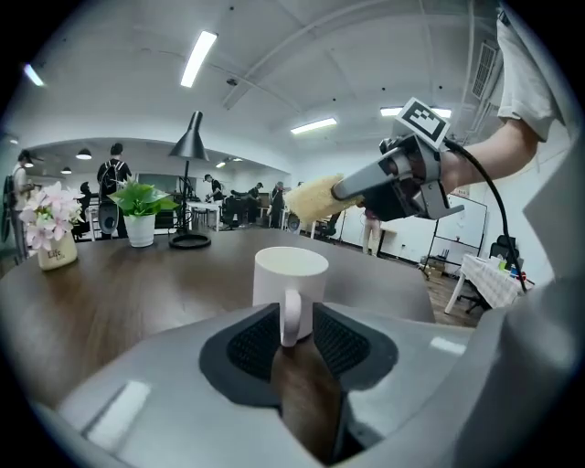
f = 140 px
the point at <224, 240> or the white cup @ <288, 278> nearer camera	The white cup @ <288, 278>.
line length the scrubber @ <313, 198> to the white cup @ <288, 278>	110 mm.
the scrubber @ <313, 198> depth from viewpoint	181 mm.
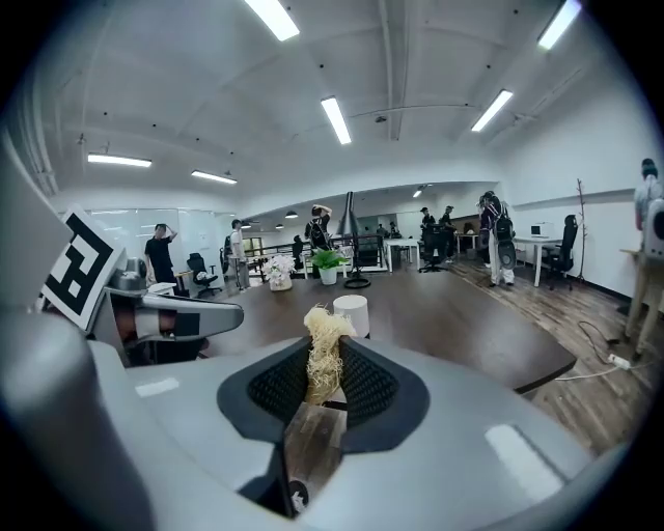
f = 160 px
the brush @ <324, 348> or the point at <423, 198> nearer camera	The brush @ <324, 348>.
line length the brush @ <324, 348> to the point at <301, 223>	5207 mm.
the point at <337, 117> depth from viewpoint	1862 mm.
